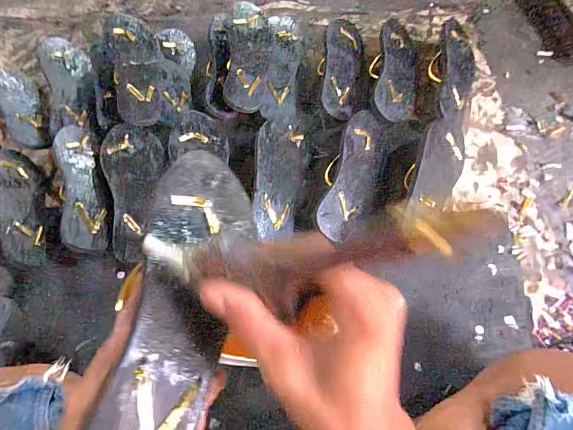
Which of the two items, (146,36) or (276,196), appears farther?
(146,36)

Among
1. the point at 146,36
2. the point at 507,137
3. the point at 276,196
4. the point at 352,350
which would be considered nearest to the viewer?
the point at 352,350

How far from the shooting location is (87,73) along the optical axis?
785 mm

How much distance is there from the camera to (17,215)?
0.623m

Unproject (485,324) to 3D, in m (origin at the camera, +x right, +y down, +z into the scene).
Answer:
(0.283, 0.156, 0.545)

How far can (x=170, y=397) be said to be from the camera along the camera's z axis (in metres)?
0.250

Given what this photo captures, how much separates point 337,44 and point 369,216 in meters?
0.359

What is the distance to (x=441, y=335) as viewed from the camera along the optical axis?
1.793 ft

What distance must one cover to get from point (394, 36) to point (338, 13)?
177 millimetres

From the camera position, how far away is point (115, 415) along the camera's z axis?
0.227 m

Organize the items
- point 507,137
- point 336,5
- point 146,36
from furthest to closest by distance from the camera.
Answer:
1. point 336,5
2. point 146,36
3. point 507,137

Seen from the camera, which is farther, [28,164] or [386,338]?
[28,164]

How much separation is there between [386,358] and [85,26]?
3.311 ft

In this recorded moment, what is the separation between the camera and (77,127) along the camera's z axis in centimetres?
71.4

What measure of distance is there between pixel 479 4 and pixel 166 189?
2.862ft

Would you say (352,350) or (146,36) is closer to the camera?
(352,350)

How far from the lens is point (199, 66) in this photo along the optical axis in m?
0.767

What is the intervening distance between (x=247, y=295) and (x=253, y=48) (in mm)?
622

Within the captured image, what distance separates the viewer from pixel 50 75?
0.745 meters

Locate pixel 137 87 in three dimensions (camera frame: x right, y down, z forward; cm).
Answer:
(-27.5, -23.5, 70.6)

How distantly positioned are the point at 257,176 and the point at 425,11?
1.877ft

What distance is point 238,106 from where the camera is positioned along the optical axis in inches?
27.16

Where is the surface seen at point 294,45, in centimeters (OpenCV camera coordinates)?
(1.6, -34.0, 76.9)
